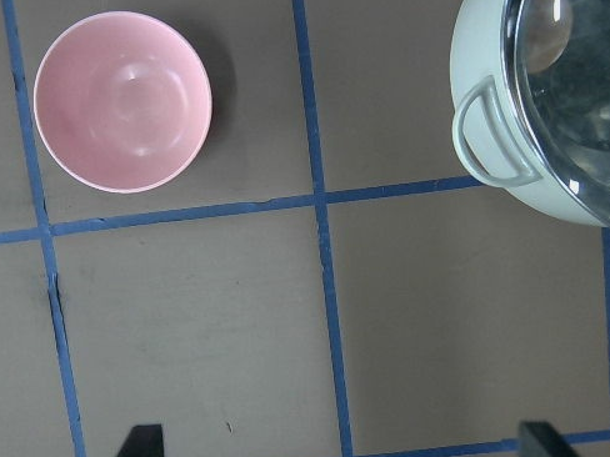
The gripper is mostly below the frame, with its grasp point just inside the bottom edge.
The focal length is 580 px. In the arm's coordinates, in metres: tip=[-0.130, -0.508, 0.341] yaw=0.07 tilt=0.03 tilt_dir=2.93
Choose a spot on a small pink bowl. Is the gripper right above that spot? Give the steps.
Small pink bowl: pixel (120, 90)
Where the gripper would land: (318, 257)
Gap right in the image ≈ -0.163 m
Gap up in the image ≈ 0.142 m
Image right, in the arm's axes = (cos(yaw), sin(yaw)) = (cos(0.07), sin(0.07)) = (0.998, 0.070)
Image up, in the arm's axes = (-sin(yaw), cos(yaw)) = (-0.070, 0.998)
Move = gap right × image right + gap up × image up = -0.163 × (0.998, 0.070) + 0.142 × (-0.070, 0.998) = (-0.173, 0.130) m
Goal = tip + move = (-0.130, -0.508) + (-0.173, 0.130) = (-0.303, -0.378) m
Distance to move = √((-0.173)² + 0.130²) = 0.216 m
Lined up (within 0.02 m)? 0.216 ≥ 0.02, so no
